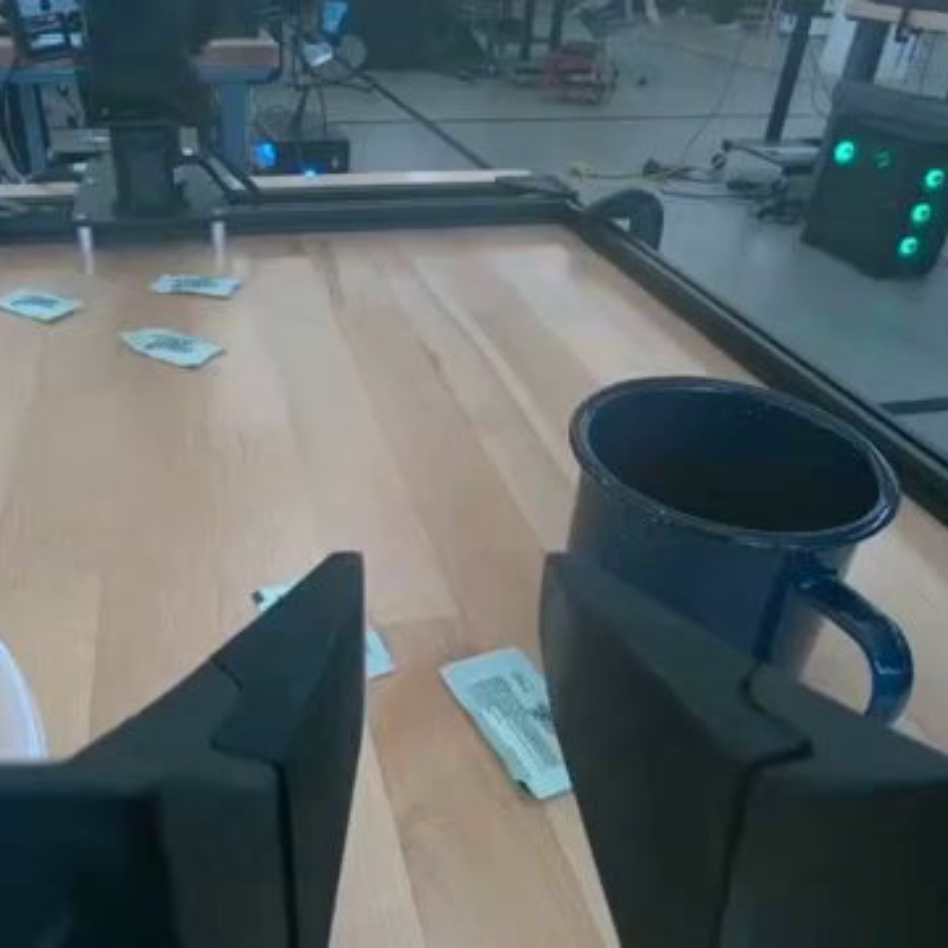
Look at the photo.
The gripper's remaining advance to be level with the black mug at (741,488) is 0.22 m.
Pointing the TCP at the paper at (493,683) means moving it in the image down.
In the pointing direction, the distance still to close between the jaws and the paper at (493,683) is 0.17 m.
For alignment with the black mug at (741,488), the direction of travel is right.
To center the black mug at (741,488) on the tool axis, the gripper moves 0.14 m to the right and 0.07 m down.
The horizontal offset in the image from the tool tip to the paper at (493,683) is 0.03 m to the right.
